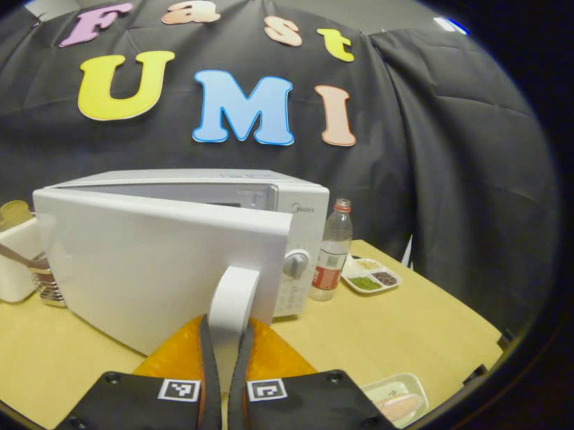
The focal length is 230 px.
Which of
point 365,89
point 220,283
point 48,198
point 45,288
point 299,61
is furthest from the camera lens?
point 365,89

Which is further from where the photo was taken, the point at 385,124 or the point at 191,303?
the point at 385,124

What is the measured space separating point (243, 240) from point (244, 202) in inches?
7.17

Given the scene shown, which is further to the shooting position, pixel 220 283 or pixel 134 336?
pixel 134 336

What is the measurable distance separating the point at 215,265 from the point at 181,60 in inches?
34.08

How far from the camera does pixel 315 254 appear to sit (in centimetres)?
35.1

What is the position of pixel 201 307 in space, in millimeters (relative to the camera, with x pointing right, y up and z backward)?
(-61, -81, -150)

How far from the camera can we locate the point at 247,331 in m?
0.111

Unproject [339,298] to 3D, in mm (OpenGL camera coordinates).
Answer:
(134, -216, -488)

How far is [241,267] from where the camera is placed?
13.8 cm

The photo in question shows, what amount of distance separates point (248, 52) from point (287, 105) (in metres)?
0.307

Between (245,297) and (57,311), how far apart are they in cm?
44.9

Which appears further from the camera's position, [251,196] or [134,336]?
[251,196]

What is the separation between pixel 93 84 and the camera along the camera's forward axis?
424 mm

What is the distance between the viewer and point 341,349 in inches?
12.64

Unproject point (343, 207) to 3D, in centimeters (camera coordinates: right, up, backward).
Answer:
(10.8, 1.6, -41.9)

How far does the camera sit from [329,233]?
0.429 meters

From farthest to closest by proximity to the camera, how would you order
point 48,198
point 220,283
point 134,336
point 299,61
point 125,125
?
point 299,61 → point 125,125 → point 134,336 → point 48,198 → point 220,283

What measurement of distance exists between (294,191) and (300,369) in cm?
24.9

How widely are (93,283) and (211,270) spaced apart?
17.3 centimetres

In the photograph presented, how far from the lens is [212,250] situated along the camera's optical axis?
0.445 ft

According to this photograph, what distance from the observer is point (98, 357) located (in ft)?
0.598

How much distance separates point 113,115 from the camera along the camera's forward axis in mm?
496
